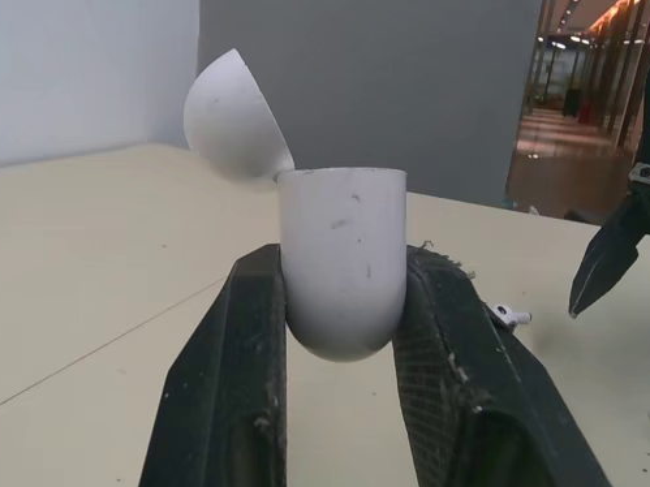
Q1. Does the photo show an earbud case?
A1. yep

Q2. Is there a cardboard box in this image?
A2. nope

